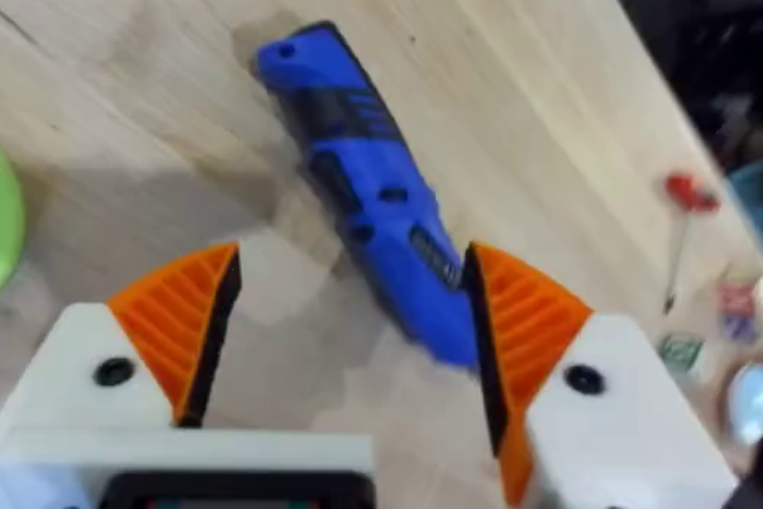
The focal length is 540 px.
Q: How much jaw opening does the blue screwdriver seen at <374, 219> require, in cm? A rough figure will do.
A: Approximately 5 cm
